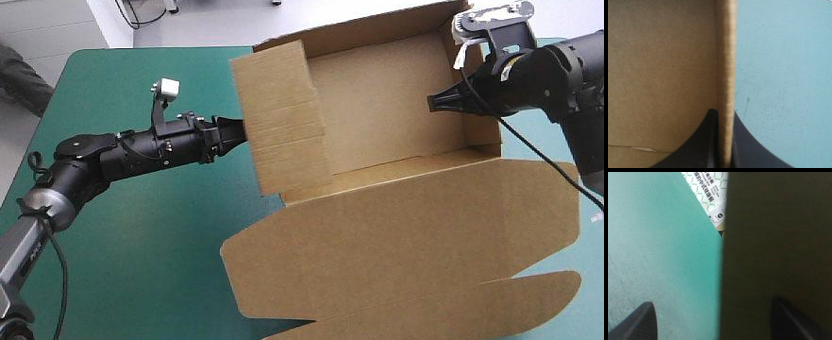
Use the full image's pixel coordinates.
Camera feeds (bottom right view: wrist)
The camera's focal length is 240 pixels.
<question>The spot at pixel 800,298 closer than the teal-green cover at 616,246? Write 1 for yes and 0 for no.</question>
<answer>1</answer>
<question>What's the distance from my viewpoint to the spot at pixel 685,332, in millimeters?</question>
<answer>Somewhere near 445 millimeters.</answer>
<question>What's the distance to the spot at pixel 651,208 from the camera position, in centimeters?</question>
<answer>Its depth is about 59.4 centimeters.</answer>
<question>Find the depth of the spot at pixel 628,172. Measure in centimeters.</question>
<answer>Looks like 60.0 centimeters.</answer>
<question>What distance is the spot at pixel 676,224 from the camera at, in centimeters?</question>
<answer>64.7 centimeters.</answer>
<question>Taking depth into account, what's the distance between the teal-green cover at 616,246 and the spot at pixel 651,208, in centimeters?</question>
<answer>About 19.7 centimeters, straight-line.</answer>
